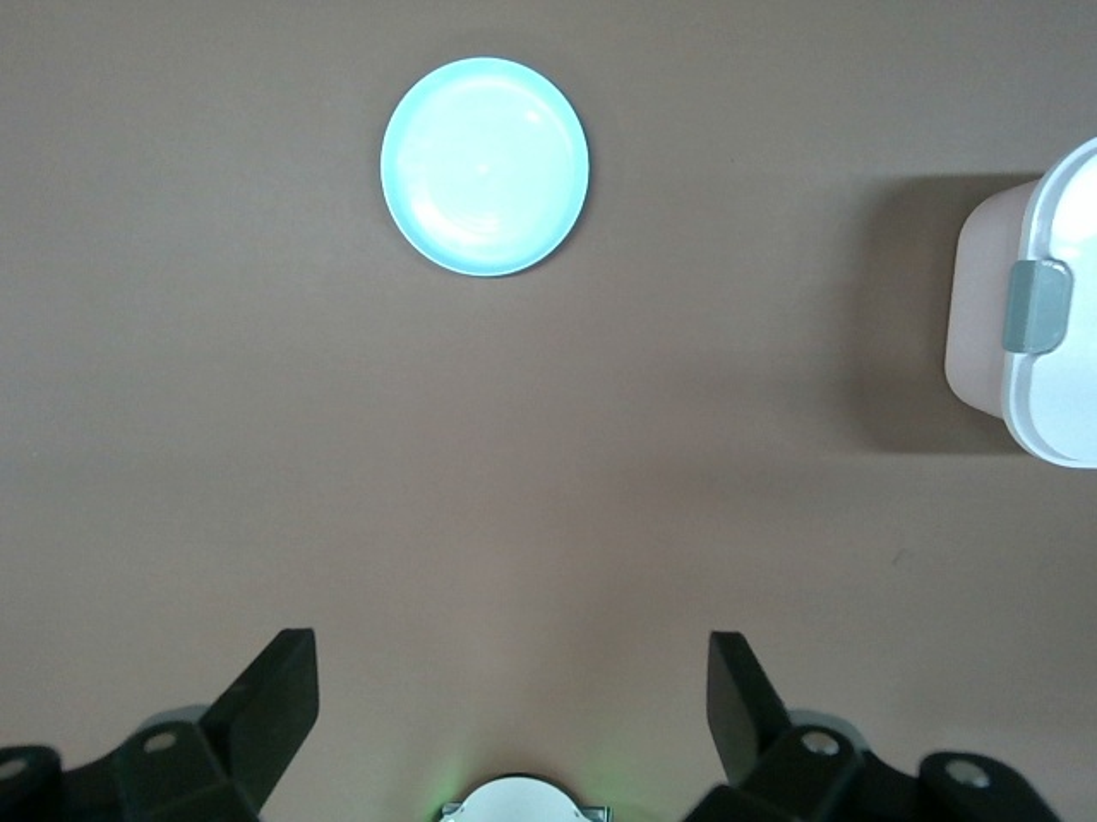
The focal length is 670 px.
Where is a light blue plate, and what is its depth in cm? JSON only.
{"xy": [485, 161], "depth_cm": 59.5}
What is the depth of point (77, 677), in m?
0.72
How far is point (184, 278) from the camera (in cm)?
63.0
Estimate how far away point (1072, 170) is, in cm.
44.9
